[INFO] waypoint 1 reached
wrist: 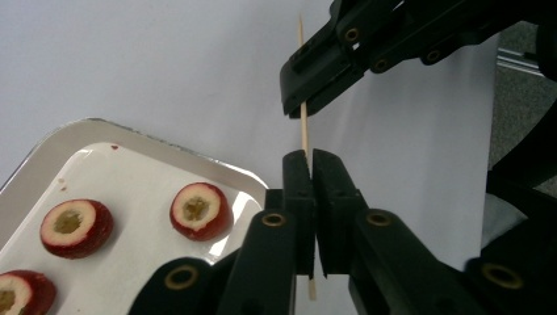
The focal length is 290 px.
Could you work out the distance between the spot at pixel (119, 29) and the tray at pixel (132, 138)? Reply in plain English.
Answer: The estimated distance from the tray at pixel (132, 138) to the spot at pixel (119, 29) is 11.3 cm.
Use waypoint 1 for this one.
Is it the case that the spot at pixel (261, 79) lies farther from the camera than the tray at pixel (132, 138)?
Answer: Yes
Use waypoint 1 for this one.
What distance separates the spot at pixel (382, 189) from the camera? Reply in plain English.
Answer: The spot at pixel (382, 189) sits 17.5 cm from the camera.
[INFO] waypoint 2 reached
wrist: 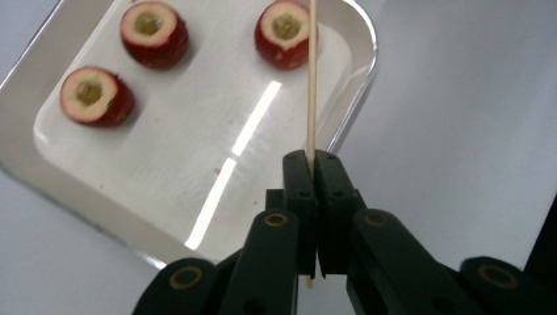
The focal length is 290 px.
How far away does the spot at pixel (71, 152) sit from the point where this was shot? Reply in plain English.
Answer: In camera coordinates, the spot at pixel (71, 152) has a depth of 14.6 cm.
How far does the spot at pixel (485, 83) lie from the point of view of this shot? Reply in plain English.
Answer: The distance from the camera to the spot at pixel (485, 83) is 14.9 cm.
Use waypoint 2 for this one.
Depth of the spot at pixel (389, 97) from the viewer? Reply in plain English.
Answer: In camera coordinates, the spot at pixel (389, 97) has a depth of 14.9 cm.
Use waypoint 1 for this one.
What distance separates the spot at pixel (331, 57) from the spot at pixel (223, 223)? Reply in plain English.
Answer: The straight-line distance between the spot at pixel (331, 57) and the spot at pixel (223, 223) is 9.9 cm.
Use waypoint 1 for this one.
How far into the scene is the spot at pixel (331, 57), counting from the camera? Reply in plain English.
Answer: The photo places the spot at pixel (331, 57) at a depth of 12.3 cm.
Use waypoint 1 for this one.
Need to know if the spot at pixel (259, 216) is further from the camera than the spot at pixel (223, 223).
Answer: No
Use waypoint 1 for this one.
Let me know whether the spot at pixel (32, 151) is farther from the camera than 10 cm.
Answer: Yes
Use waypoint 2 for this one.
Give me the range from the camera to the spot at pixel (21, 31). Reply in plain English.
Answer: Along the camera's viewing axis, the spot at pixel (21, 31) is 15.8 cm out.
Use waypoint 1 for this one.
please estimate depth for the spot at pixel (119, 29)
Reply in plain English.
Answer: The spot at pixel (119, 29) lies at roughly 22.7 cm from the camera.
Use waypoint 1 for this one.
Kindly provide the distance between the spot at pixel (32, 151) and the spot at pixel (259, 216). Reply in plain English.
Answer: The straight-line distance between the spot at pixel (32, 151) and the spot at pixel (259, 216) is 16.6 cm.
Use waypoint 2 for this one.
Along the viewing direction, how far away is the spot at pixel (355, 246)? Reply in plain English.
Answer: The camera sees the spot at pixel (355, 246) at a depth of 6.9 cm.
